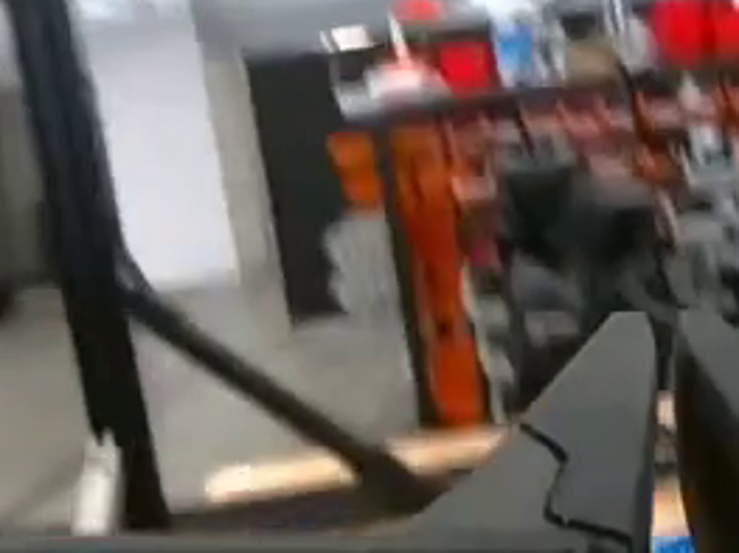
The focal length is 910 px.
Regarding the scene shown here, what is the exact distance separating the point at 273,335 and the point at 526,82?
2534mm

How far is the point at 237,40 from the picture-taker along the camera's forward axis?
4.717 metres

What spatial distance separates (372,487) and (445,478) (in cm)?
6.7

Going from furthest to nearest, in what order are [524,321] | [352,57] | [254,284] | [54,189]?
[254,284] > [352,57] > [54,189] > [524,321]

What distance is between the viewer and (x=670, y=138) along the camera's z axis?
86.73 inches

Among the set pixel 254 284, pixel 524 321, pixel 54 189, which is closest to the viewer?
pixel 524 321

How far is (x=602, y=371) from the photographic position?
0.085 meters

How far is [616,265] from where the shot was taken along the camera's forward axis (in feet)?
1.945

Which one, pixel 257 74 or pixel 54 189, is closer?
pixel 54 189

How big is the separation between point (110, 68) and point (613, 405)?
5.048 metres

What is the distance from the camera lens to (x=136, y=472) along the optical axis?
0.798 meters

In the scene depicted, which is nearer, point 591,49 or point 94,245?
point 94,245

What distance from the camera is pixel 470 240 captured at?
2.636 meters

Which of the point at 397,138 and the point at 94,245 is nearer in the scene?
the point at 94,245

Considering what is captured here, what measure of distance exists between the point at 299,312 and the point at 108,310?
393.9 cm

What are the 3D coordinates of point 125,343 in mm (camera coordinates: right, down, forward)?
(-184, 50, 779)

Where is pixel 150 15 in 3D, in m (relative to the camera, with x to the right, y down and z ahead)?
(-1.060, -1.309, 4.759)

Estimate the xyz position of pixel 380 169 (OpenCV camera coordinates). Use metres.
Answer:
(0.042, -0.312, 2.687)

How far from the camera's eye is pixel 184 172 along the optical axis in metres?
4.854

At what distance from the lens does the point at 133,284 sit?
77.5cm

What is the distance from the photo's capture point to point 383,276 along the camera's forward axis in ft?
9.339

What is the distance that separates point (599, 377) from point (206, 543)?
0.053 metres

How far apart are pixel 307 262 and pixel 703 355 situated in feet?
14.989
